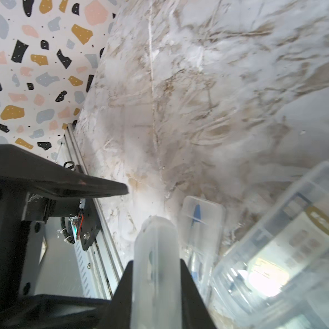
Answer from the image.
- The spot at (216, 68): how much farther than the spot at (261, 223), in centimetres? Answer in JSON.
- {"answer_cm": 6.0}
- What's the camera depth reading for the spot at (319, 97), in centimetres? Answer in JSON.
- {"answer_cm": 14.9}
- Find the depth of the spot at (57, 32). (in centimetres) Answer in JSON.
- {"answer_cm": 48.6}
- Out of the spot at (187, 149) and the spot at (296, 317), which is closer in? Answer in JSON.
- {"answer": "spot at (296, 317)"}
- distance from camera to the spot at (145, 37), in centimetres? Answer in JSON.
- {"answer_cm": 35.0}
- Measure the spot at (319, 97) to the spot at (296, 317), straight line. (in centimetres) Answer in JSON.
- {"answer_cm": 15.0}
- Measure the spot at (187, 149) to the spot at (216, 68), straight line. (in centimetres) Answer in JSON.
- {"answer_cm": 9.4}
